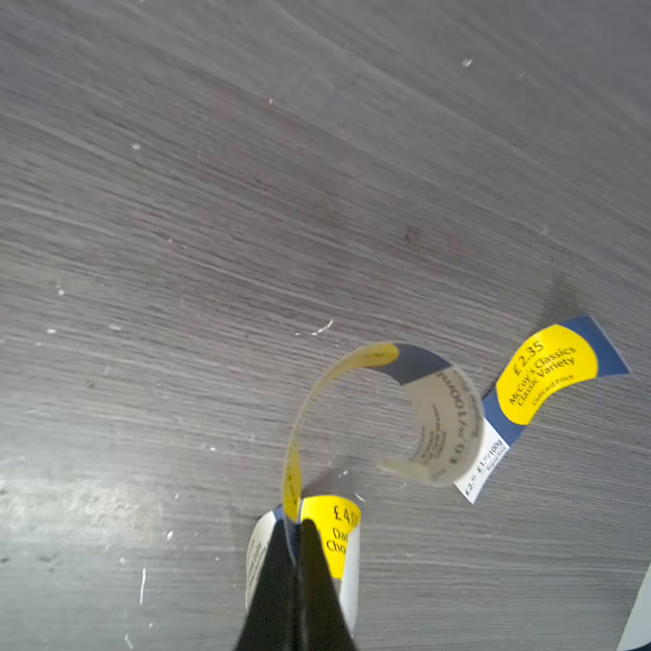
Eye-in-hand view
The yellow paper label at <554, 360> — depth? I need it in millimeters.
Roughly 207mm.
